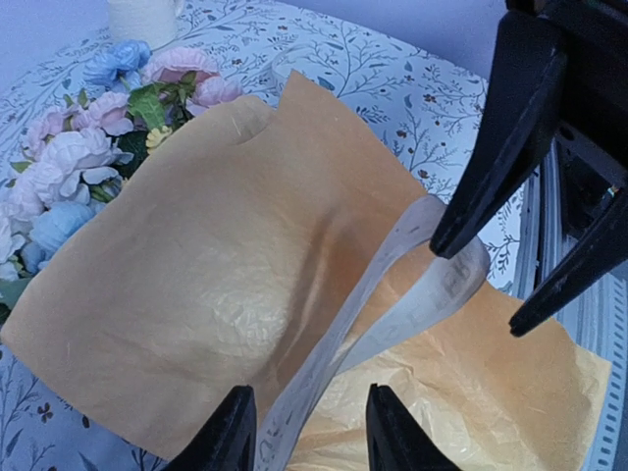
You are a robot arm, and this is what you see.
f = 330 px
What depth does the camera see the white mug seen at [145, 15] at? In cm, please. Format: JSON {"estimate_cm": 34}
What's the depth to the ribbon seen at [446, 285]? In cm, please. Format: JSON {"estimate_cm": 11}
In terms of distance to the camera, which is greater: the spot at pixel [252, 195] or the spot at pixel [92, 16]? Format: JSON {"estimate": "spot at pixel [92, 16]"}
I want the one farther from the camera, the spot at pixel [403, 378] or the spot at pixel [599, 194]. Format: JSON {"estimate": "spot at pixel [599, 194]"}
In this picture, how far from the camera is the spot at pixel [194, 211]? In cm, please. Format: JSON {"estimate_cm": 15}
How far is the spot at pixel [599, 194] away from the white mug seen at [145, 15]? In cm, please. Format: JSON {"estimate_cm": 62}
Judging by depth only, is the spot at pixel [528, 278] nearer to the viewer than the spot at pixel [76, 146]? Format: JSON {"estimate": false}
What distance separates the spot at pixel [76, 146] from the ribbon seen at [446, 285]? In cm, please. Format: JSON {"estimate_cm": 22}
